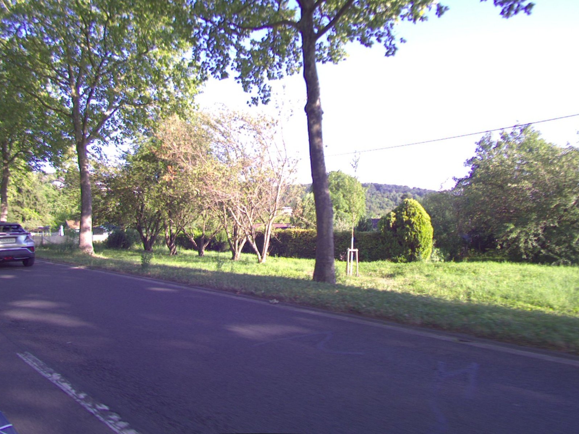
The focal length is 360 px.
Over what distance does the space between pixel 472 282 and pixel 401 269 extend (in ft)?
15.8

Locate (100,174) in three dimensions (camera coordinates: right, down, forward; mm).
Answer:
(-14977, -3253, 27469)

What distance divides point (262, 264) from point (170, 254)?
9999mm

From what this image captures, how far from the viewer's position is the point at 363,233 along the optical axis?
25.0m

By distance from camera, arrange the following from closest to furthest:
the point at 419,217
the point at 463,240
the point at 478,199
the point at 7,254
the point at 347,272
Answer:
the point at 7,254 → the point at 347,272 → the point at 419,217 → the point at 478,199 → the point at 463,240

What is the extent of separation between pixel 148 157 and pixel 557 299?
23.6 m

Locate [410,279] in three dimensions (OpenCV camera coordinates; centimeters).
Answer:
(515, 261, 1592)

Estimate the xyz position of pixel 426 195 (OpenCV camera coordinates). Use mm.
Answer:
(10715, -1627, 29384)

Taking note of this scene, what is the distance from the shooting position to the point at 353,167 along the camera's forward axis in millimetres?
19494

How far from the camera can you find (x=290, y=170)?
24.4 m

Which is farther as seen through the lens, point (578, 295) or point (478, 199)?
point (478, 199)

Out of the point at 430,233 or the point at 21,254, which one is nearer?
the point at 21,254

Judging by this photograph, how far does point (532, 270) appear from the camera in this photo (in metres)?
19.6

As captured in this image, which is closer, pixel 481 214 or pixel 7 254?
pixel 7 254

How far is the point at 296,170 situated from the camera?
79.2ft

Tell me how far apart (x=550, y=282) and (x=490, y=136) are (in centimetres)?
2597

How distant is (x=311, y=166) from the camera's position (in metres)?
8.47

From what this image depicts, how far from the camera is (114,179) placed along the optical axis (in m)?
23.5

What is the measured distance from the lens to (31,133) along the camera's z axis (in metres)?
24.6

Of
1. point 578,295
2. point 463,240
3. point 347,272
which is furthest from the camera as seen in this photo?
point 463,240

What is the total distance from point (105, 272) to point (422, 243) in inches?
737

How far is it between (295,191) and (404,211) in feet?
23.8

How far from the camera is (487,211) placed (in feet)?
95.5
